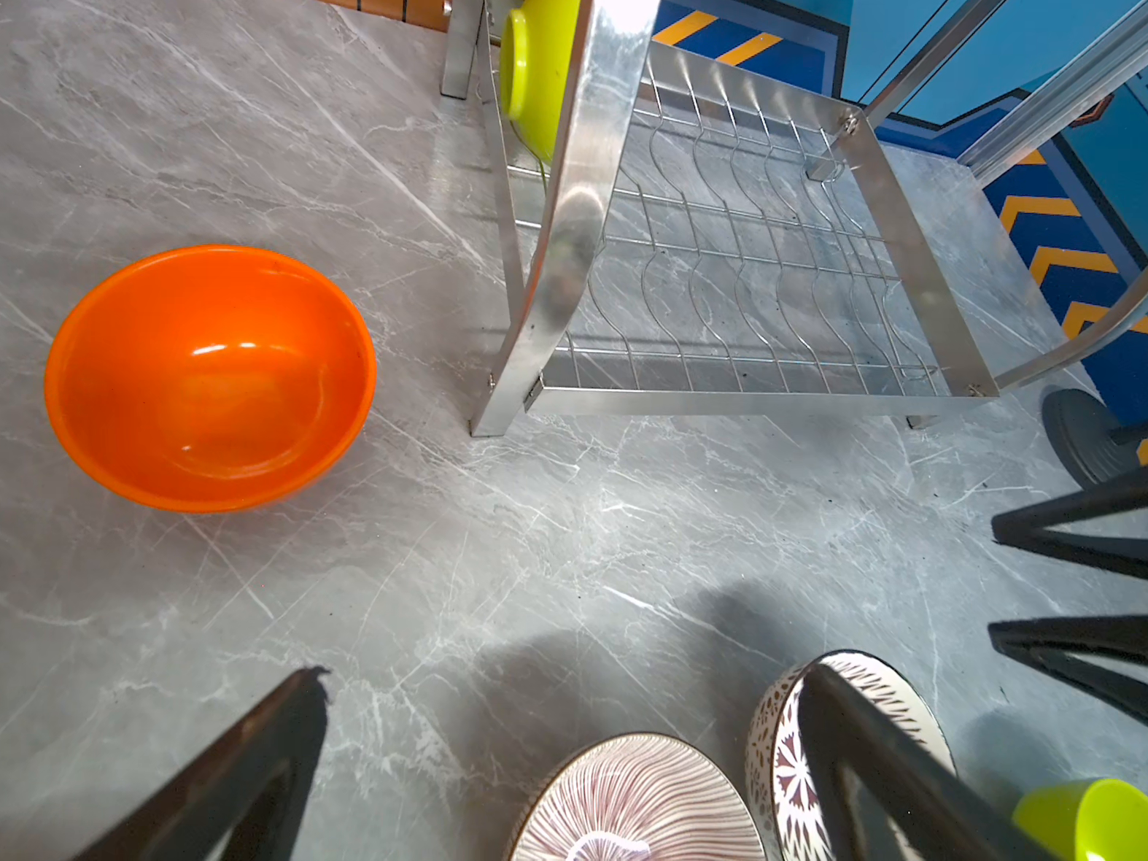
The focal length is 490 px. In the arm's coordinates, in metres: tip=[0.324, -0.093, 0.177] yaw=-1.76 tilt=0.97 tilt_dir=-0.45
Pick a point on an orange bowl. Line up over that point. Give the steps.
Orange bowl: pixel (214, 360)
Spot straight below the gripper: (448, 679)
Gap right in the image: about -0.120 m
Gap up in the image: about 0.124 m
Image right, in the arm's axes = (cos(yaw), sin(yaw)) = (cos(-1.76), sin(-1.76)) = (-0.188, -0.982)
Image up, in the arm's axes = (-sin(yaw), cos(yaw)) = (0.982, -0.188)
Move = gap right * image right + gap up * image up = -0.120 * (-0.188, -0.982) + 0.124 * (0.982, -0.188) = (0.144, 0.095) m
Goal = tip + move = (0.324, -0.093) + (0.144, 0.095) = (0.468, 0.002) m
Distance to move = sqrt(0.144^2 + 0.095^2) = 0.173 m
Already lined up (within 0.02 m)? 0.173 >= 0.02, so no
